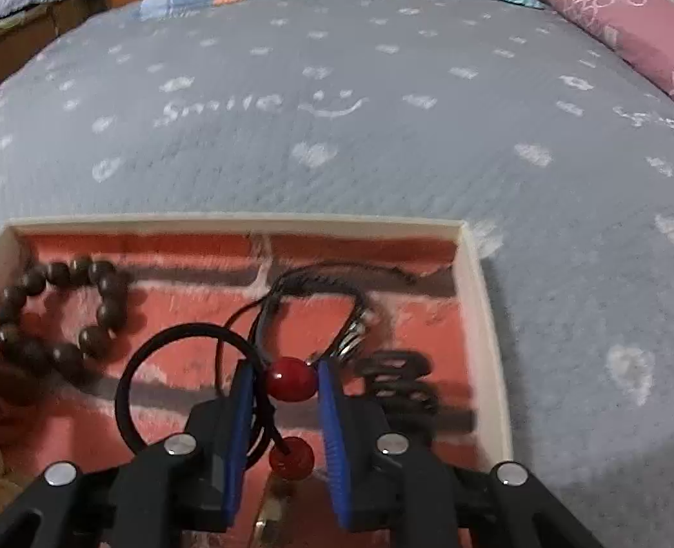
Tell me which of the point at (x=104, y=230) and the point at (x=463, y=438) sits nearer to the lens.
The closer one is the point at (x=463, y=438).
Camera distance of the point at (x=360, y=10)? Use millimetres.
Looks like 762 millimetres.
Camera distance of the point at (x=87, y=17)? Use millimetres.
The depth is 1190 millimetres.
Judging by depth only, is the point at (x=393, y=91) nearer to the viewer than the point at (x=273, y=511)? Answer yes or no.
No.
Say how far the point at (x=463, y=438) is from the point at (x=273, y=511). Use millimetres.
Approximately 98 millimetres.
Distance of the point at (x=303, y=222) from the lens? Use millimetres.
Around 226 millimetres.
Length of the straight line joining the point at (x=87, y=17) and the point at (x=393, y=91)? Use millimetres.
Looks like 1617 millimetres.
